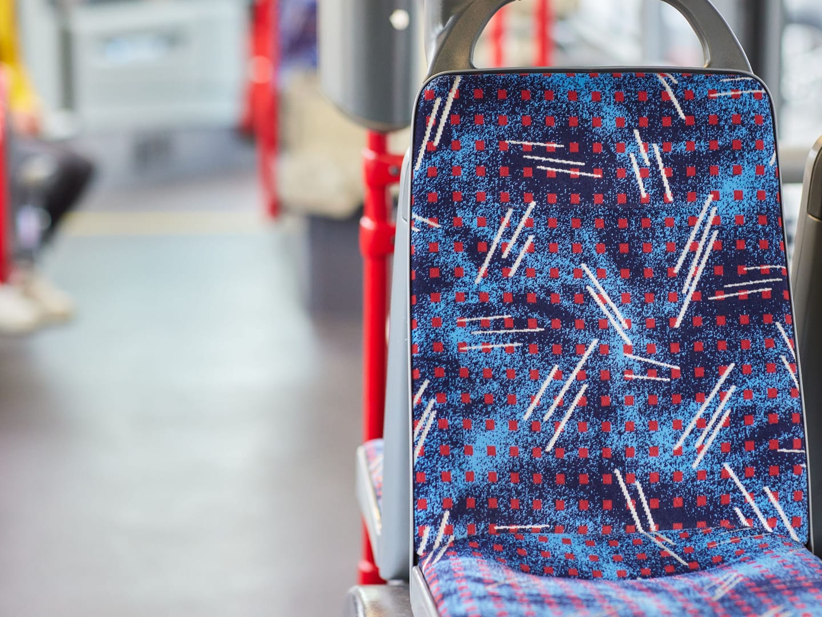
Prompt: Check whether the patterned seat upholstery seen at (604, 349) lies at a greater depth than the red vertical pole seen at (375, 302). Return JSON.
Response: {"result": false}

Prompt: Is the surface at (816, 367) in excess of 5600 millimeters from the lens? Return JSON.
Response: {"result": false}

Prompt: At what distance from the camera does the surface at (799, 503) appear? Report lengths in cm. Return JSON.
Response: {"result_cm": 217.4}

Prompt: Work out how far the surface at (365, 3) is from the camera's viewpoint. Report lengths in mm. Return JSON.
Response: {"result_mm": 2499}

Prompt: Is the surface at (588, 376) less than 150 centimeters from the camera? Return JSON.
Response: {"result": false}

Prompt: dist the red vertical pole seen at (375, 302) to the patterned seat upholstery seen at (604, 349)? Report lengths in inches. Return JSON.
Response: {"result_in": 21.9}

